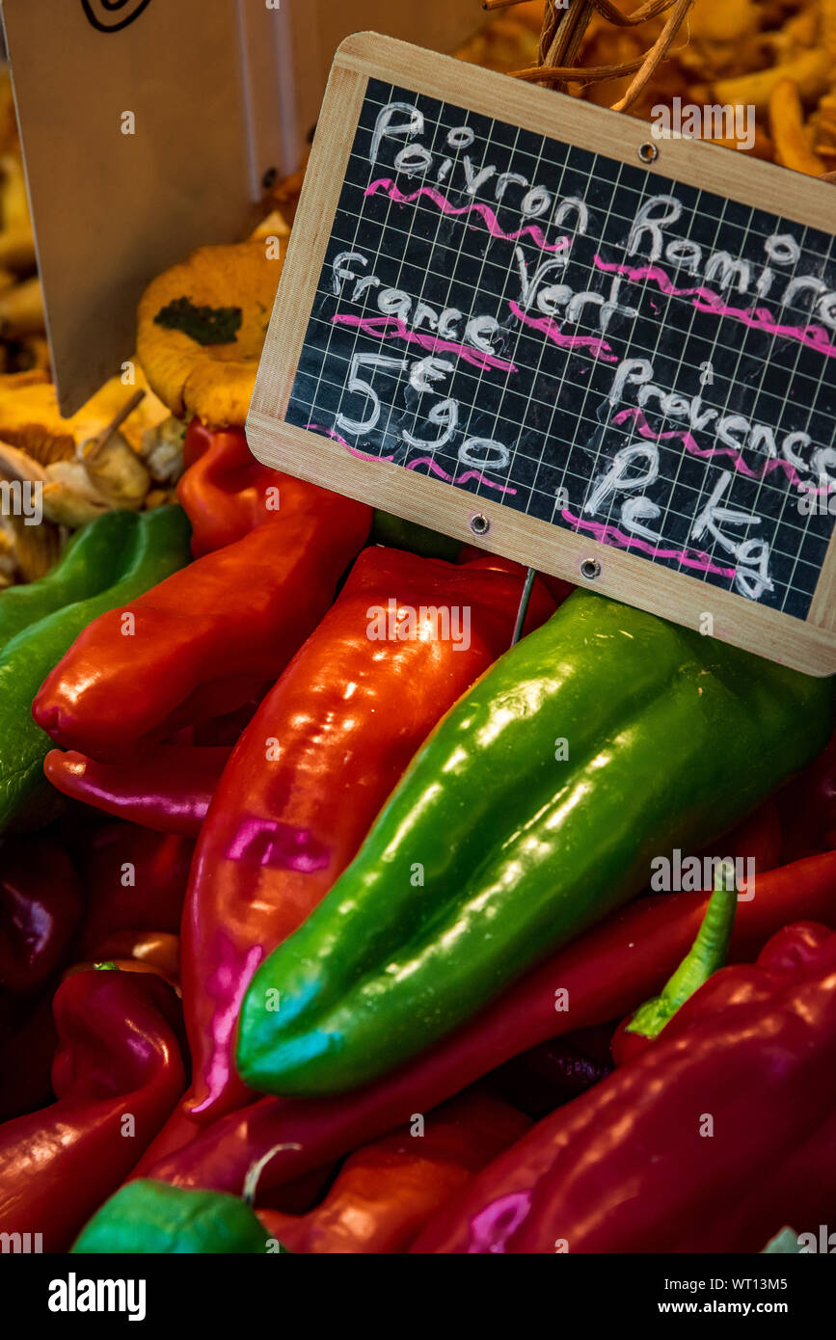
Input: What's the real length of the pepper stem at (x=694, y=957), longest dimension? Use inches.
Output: ~1.8 inches
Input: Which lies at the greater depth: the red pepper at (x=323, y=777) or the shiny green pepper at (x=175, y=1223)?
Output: the red pepper
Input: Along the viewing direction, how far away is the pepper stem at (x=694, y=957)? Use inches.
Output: ~18.7 inches
